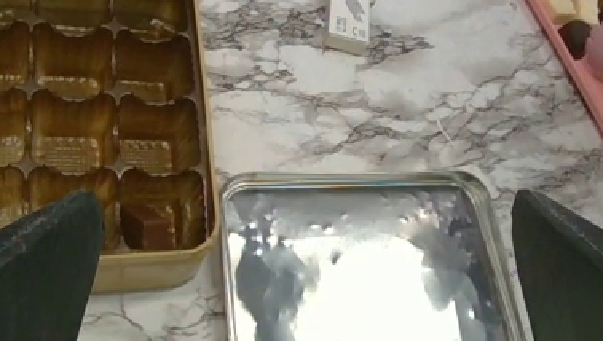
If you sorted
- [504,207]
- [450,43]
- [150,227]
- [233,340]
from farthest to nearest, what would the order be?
[450,43]
[504,207]
[233,340]
[150,227]

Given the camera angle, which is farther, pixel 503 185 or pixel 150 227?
pixel 503 185

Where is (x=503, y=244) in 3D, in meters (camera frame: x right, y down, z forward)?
(0.134, 0.049, 0.457)

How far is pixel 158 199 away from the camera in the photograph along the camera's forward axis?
0.375 metres

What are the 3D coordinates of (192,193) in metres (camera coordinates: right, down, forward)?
(-0.058, 0.012, 0.375)

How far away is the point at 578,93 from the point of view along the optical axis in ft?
1.809

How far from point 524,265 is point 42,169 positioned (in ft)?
0.865

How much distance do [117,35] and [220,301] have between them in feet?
0.522

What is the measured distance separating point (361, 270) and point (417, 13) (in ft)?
0.727

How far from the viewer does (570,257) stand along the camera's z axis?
11.3cm

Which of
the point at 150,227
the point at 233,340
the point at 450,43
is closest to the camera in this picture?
the point at 150,227

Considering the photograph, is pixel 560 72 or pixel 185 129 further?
pixel 560 72

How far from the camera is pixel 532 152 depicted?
509 mm

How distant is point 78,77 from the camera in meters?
0.409

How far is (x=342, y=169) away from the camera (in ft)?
1.487

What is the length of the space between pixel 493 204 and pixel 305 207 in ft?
0.455

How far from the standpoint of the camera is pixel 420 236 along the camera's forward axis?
447 millimetres

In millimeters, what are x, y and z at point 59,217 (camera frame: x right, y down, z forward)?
(-44, 8, 129)

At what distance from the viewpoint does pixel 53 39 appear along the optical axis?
0.384 metres

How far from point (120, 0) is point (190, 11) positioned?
4.4 cm

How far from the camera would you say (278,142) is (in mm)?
448
